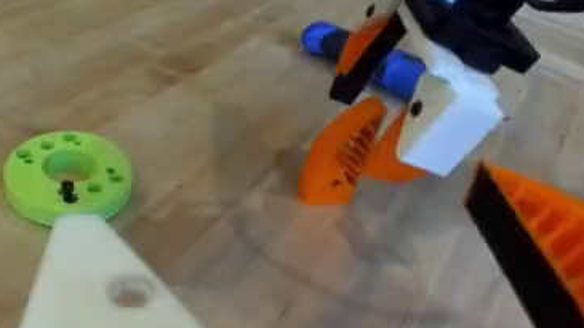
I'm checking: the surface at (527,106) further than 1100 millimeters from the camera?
no

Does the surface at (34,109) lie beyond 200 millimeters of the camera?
yes

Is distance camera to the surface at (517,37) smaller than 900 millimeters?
yes

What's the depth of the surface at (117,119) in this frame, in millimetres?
484

